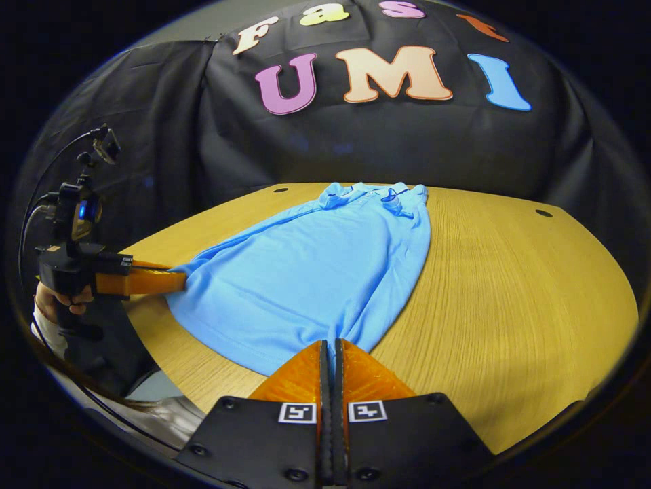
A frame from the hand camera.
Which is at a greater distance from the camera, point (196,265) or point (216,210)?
point (216,210)
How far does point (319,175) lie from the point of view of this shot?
810 mm
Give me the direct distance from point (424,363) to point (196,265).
308 mm
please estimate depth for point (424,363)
124 mm
